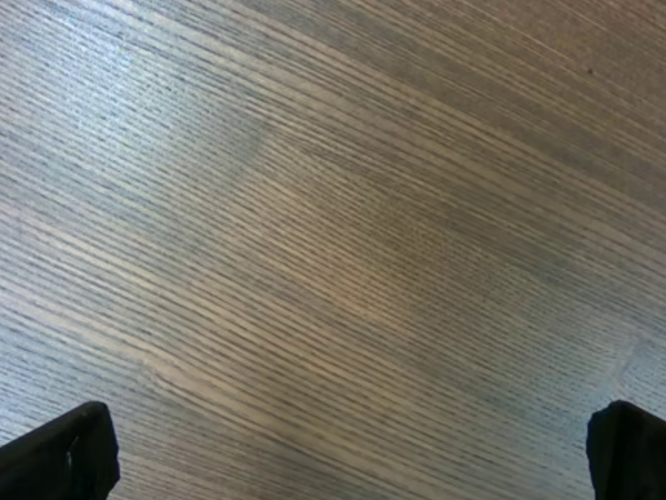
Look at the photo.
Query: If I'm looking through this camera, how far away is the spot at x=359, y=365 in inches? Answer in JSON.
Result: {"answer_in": 7.2}
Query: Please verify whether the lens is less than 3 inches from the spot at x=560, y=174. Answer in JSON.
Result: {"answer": false}
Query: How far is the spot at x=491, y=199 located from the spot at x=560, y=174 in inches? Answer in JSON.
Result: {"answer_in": 1.1}
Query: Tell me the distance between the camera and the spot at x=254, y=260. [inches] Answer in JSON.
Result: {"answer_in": 7.0}
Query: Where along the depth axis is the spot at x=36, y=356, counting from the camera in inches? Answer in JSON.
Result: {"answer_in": 6.9}
